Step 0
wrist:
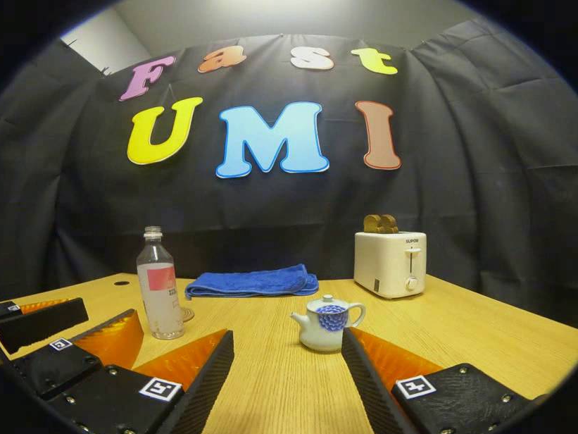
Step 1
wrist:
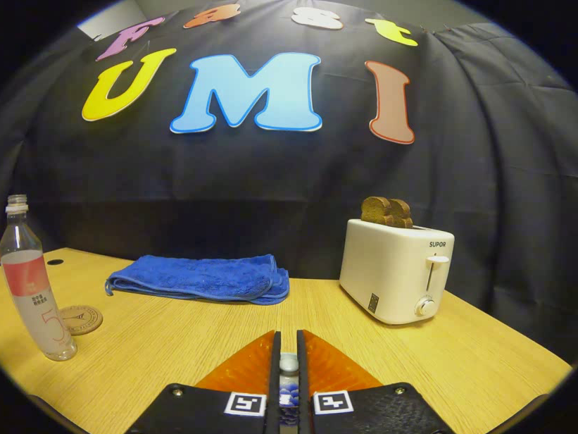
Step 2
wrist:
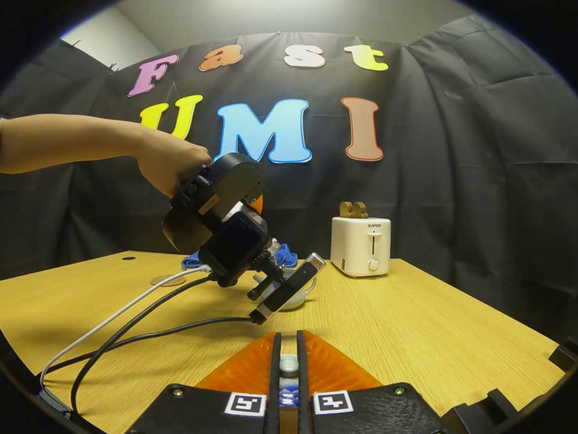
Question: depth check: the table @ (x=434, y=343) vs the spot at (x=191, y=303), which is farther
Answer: spot at (x=191, y=303)

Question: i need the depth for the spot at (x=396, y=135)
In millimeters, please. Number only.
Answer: 765

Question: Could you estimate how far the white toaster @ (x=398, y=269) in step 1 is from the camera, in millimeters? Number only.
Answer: 278

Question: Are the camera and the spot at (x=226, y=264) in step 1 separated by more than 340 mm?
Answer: Yes

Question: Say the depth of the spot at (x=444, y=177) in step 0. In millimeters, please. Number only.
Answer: 656

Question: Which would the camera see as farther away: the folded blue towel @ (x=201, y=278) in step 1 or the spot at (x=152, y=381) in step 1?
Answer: folded blue towel @ (x=201, y=278) in step 1

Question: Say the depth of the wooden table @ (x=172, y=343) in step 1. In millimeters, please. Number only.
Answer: 211

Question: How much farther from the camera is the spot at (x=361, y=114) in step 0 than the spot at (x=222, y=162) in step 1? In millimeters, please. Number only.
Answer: 242

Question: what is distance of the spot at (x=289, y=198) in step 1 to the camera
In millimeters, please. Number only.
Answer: 484

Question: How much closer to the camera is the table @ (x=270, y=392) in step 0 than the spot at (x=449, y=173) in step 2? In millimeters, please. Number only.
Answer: 482

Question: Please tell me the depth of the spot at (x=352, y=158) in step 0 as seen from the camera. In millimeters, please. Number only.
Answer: 693

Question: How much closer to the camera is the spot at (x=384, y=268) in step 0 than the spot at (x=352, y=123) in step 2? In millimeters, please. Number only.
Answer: 304

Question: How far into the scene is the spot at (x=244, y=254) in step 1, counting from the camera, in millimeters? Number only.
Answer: 496

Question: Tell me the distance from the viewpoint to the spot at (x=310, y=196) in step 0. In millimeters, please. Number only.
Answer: 680

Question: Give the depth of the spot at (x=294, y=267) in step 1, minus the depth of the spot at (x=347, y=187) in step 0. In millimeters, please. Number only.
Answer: -180

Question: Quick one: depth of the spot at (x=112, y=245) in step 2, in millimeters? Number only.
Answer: 748

